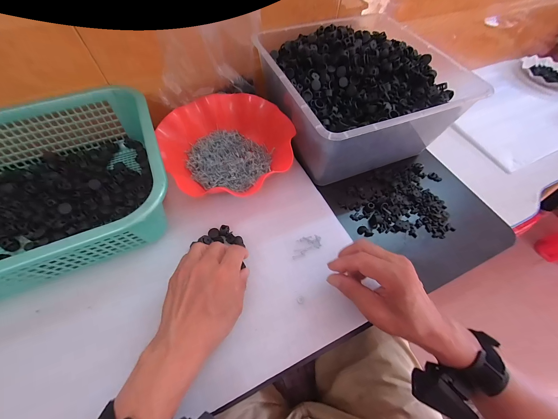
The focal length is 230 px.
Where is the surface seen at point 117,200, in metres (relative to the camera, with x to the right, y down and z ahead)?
(-0.251, -0.014, 0.364)

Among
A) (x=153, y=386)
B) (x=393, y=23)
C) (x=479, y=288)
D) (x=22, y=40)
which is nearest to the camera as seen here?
(x=153, y=386)

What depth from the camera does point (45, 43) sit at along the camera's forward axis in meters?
0.33

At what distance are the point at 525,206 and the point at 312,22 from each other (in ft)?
2.17

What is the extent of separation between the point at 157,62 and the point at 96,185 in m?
0.23

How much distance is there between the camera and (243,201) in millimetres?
382

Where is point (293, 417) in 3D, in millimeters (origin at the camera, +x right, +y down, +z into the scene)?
(23, 335, 377)

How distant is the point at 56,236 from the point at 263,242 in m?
0.29

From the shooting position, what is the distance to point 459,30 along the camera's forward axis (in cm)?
94.8

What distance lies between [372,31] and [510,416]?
643mm

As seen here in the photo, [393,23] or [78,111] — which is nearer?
[78,111]

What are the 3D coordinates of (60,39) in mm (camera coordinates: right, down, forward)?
(-314, -243, 337)

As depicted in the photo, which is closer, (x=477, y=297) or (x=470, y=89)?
(x=470, y=89)

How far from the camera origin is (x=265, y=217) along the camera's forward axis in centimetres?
37.7

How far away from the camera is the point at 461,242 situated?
0.38m

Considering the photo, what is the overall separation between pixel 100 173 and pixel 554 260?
1969 mm

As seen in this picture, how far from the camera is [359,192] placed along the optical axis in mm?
424

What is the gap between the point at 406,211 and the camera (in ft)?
1.32

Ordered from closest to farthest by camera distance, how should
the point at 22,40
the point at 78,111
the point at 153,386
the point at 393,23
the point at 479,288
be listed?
the point at 153,386 → the point at 22,40 → the point at 78,111 → the point at 393,23 → the point at 479,288

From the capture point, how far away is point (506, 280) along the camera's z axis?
4.446 ft

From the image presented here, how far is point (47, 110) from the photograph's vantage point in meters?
0.38

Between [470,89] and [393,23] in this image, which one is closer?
[470,89]

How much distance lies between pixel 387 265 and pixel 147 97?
492 millimetres
